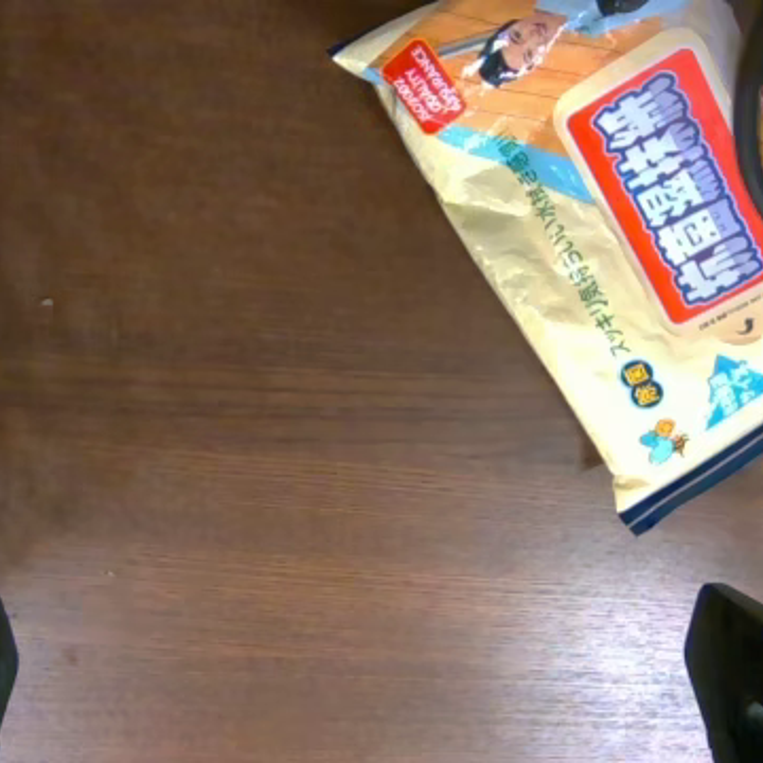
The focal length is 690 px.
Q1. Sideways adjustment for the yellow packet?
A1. 6.7 centimeters to the right.

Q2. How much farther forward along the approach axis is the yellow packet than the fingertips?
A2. 17.9 centimeters.

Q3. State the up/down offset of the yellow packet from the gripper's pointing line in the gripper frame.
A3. 5.7 centimeters up.

